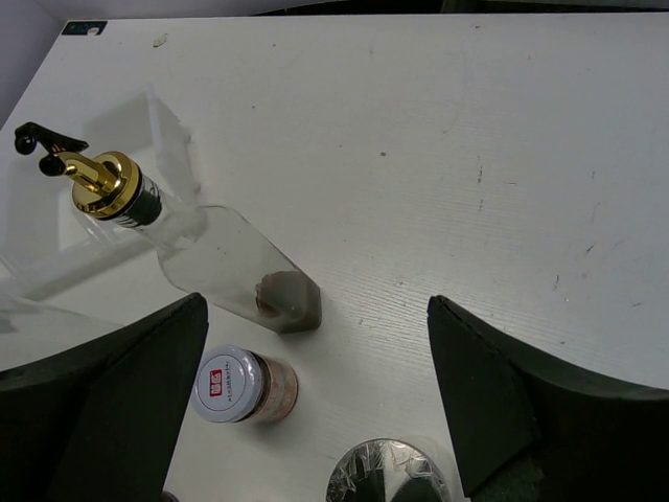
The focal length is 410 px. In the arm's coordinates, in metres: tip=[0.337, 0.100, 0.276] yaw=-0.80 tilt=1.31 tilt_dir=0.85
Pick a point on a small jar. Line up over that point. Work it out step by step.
Small jar: pixel (243, 386)
Going straight down, the gripper lands at: (408, 385)
Gap right in the image ~ -0.119 m
Gap up in the image ~ -0.008 m
Image right, in the arm's axes = (cos(yaw), sin(yaw)) = (cos(-0.80), sin(-0.80)) = (0.697, -0.717)
Image up, in the arm's axes = (-sin(yaw), cos(yaw)) = (0.717, 0.697)
Move = gap right * image right + gap up * image up = -0.119 * (0.697, -0.717) + (-0.008) * (0.717, 0.697) = (-0.089, 0.080) m
Target = tip + move = (0.337, 0.100) + (-0.089, 0.080) = (0.248, 0.180) m
Length of the move = sqrt((-0.089)**2 + 0.080**2) = 0.120 m
Lined up before moving (within 0.02 m)? 0.120 >= 0.02, so no
